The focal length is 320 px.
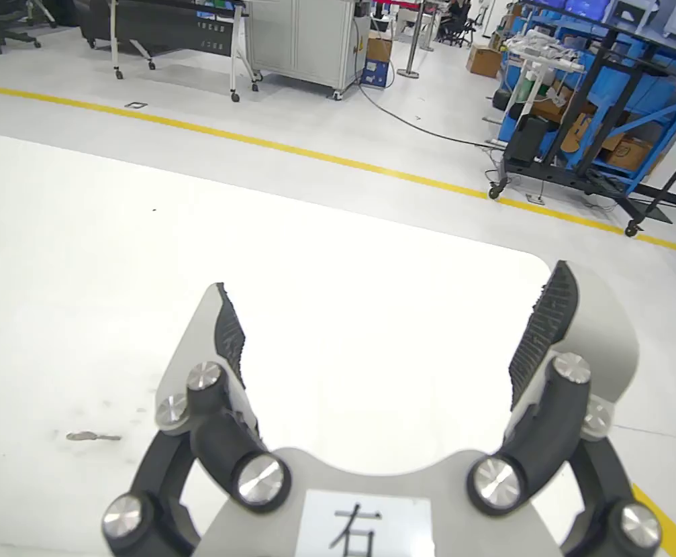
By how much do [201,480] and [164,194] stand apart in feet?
1.27

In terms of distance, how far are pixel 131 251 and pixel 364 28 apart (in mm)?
3638

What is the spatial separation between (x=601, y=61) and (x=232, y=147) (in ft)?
7.46

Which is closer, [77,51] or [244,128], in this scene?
[244,128]

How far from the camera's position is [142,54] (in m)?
3.15

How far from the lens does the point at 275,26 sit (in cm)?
280.8

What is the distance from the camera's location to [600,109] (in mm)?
1916

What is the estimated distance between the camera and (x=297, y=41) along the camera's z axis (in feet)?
9.38

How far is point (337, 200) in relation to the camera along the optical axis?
1893 millimetres

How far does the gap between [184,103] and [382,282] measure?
287.8cm

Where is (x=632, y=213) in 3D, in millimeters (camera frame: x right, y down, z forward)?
(1911, -416, 1837)

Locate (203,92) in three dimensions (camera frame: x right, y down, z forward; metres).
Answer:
(-1.136, -1.600, 2.786)

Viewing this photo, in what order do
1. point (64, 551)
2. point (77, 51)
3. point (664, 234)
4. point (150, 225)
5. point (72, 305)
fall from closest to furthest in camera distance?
point (64, 551), point (72, 305), point (150, 225), point (664, 234), point (77, 51)

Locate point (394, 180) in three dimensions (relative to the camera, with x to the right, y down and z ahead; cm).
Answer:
(40.2, -65.4, 210.7)

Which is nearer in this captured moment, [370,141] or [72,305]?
[72,305]

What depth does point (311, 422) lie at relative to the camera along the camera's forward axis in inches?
11.34

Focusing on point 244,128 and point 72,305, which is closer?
point 72,305

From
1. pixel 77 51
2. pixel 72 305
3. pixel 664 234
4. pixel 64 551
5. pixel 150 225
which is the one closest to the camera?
pixel 64 551

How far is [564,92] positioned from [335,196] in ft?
6.83

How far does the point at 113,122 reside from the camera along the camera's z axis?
2253mm

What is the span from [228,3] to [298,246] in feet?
10.52

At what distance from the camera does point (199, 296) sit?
36.8 cm

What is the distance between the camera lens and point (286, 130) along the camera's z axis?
245.3 cm
